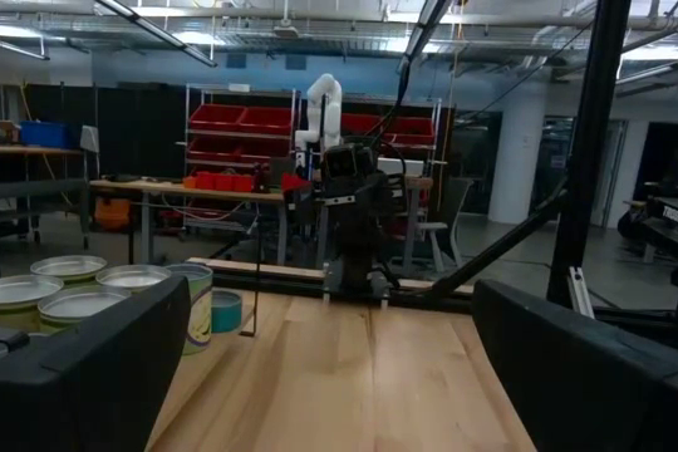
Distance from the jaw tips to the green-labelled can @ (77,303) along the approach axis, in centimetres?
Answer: The green-labelled can @ (77,303) is 18.8 centimetres ahead.
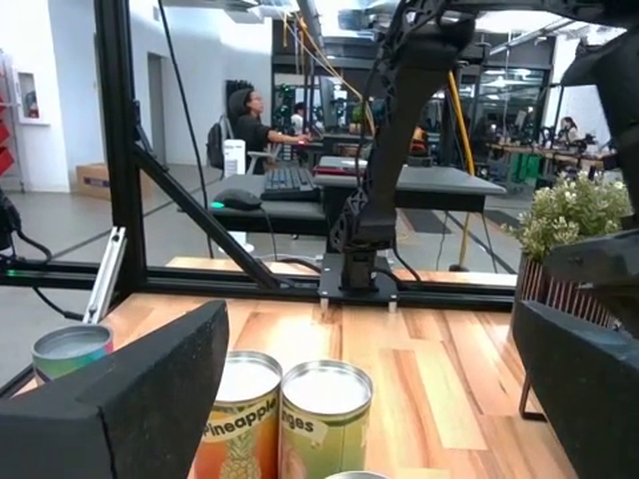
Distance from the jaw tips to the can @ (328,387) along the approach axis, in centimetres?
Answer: The can @ (328,387) is 16.2 centimetres ahead.
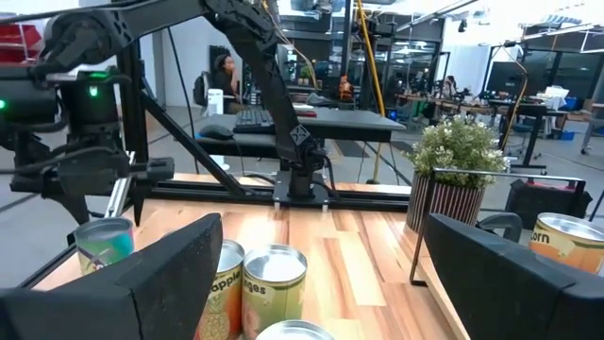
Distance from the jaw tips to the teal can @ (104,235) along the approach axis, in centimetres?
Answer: The teal can @ (104,235) is 23.3 centimetres ahead.
